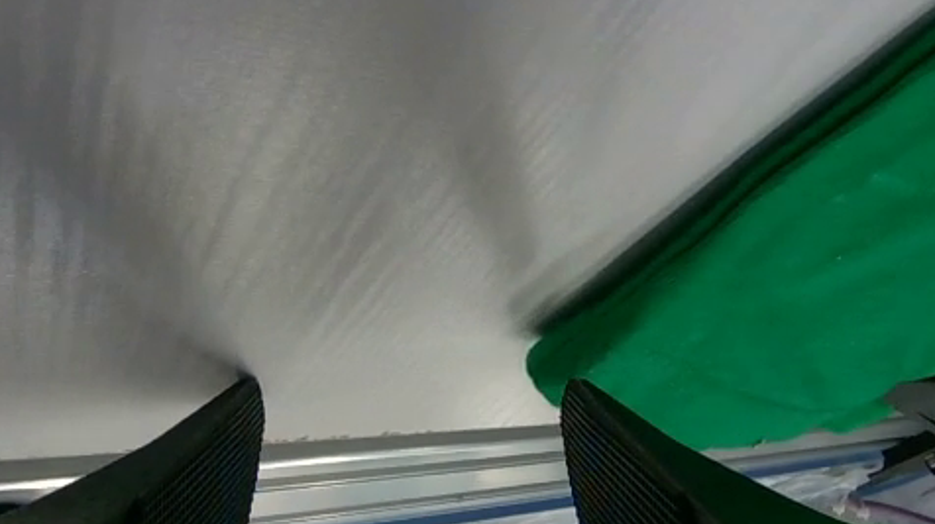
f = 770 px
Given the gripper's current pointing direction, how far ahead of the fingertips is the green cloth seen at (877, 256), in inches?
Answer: 0.9 inches.
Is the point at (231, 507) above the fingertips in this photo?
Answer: No.
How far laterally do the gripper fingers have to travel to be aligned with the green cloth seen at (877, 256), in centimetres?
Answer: Just about 9.4 centimetres right.
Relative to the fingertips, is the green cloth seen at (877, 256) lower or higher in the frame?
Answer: The green cloth seen at (877, 256) is higher in the frame.
